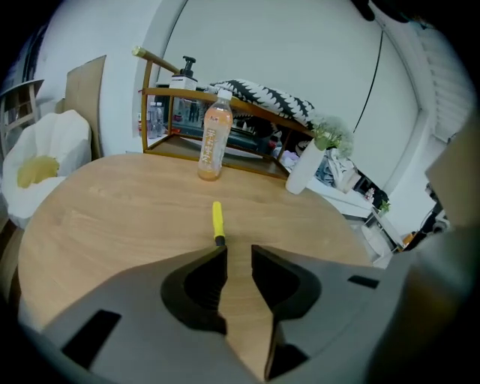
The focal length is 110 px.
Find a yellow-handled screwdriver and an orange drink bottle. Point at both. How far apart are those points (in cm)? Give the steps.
Yellow-handled screwdriver: pixel (217, 221), depth ≈ 19.3 cm
Orange drink bottle: pixel (213, 144), depth ≈ 24.1 cm
Offset in the image plane ≈ 16.0 cm
Depth offset = 24.1 − 19.3 = 4.8 cm
Straight-line distance = √(offset in the image plane² + depth offset²) = √(16.0² + 4.8²) = 16.7 cm
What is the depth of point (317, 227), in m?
0.278
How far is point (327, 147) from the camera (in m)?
0.278
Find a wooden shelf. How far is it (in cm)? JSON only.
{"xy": [261, 112], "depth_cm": 30.7}
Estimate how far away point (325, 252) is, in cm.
21.1
